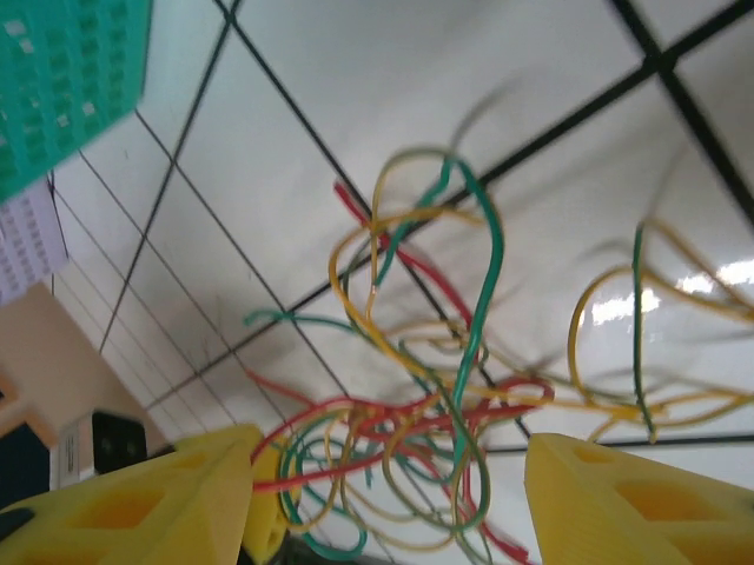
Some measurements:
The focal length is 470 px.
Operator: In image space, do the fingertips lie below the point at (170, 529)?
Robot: nope
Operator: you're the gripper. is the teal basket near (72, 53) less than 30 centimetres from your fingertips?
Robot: yep
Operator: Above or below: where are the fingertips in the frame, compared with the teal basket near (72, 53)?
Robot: below
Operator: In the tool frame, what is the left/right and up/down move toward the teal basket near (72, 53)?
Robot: 11.1 centimetres left, then 7.4 centimetres up
